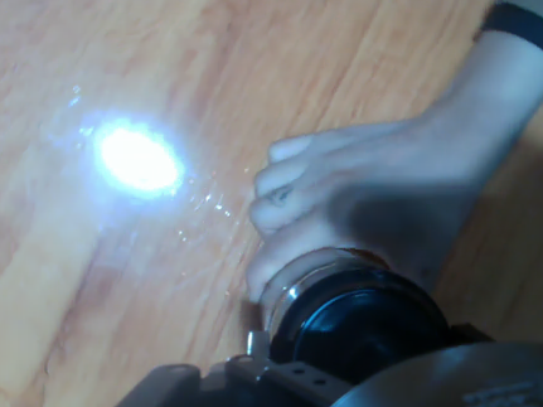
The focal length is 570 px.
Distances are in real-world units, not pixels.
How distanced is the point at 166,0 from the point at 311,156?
0.368 feet

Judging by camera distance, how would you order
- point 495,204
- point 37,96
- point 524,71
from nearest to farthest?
point 524,71 < point 37,96 < point 495,204

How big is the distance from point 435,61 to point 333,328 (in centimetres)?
17.9

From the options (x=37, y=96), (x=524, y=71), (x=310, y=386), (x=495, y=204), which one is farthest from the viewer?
(x=495, y=204)

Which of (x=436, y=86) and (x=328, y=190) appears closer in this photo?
(x=328, y=190)

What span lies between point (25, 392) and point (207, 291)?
108 millimetres

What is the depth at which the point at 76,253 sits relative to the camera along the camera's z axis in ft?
0.978

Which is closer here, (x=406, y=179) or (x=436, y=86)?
(x=406, y=179)

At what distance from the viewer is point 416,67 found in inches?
12.20

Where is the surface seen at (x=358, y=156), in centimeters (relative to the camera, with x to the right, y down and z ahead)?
(4.2, -2.3, 27.7)

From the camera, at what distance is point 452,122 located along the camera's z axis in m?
0.271

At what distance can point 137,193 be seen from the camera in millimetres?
300

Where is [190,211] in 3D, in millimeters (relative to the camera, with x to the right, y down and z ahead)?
(-43, 4, 302)

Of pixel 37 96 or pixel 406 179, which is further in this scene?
pixel 37 96

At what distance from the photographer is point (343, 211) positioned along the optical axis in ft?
0.872

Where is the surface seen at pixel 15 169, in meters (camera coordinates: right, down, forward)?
(-0.133, -0.018, 0.294)

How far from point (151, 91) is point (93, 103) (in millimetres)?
31

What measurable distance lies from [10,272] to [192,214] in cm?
9.8

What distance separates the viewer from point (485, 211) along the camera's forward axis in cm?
31.5

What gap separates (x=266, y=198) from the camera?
28.3cm

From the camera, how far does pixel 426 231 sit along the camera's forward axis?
269mm

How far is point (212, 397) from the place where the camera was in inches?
4.95

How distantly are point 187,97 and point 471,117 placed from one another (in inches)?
5.62
